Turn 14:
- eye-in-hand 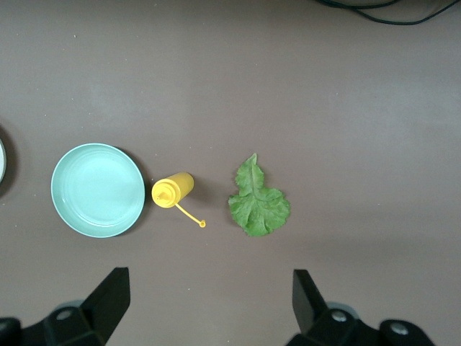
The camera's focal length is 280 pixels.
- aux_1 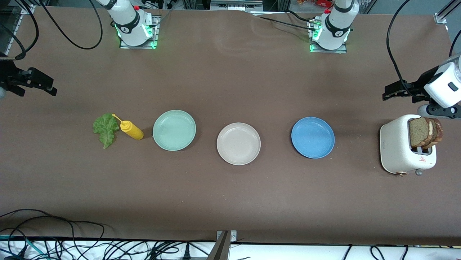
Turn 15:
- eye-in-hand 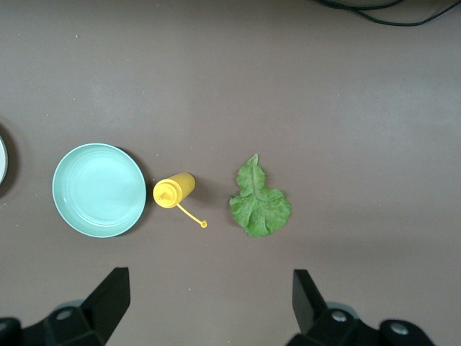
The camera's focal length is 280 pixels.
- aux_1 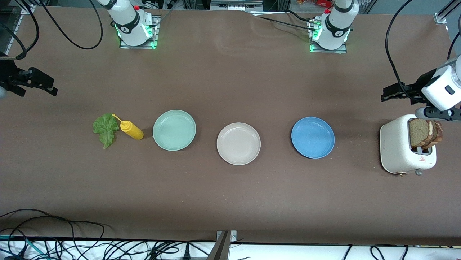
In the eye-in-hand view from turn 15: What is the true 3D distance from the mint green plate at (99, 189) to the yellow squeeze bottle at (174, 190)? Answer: 244 millimetres.
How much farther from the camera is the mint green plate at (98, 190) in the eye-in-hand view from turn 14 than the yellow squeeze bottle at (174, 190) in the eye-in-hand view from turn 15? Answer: 150 millimetres.
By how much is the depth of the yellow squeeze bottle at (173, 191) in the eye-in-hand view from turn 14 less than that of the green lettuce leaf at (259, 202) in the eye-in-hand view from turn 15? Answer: 135 millimetres.
